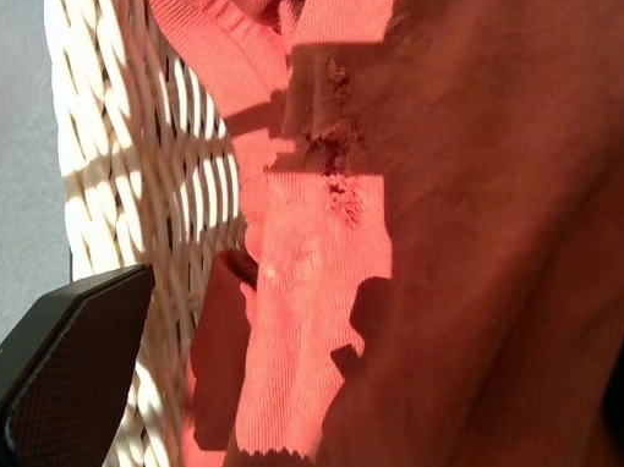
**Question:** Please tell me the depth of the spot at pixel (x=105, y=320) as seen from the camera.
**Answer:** Around 3.5 in.

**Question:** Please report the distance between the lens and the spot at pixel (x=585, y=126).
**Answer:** Around 2.9 in.

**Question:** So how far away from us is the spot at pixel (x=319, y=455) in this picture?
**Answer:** Around 3.1 in.

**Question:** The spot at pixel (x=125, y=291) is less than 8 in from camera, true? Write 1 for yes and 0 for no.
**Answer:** 1

